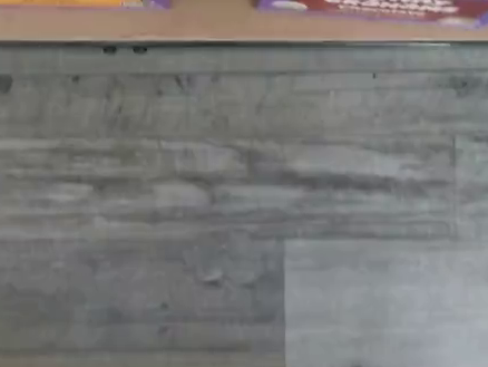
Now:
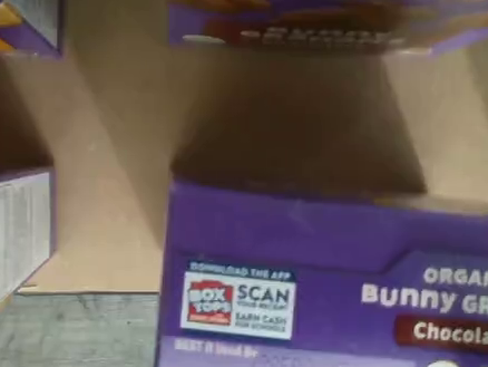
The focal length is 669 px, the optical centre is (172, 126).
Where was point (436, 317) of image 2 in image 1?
out of view
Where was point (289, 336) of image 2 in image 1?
out of view
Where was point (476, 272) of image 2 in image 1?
out of view
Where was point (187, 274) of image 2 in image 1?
out of view
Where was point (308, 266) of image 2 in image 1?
out of view
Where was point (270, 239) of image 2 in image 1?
out of view
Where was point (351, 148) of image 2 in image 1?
out of view
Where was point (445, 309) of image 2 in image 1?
out of view
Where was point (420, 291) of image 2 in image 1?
out of view
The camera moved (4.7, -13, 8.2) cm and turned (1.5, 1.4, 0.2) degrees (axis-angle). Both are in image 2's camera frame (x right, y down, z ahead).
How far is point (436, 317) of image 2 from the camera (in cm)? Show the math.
Same point in image 1: out of view, so can't triangulate
Depth by eye ≈ 14.9 cm
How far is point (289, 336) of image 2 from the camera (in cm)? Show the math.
Same point in image 1: out of view, so can't triangulate
Depth by eye ≈ 14.9 cm
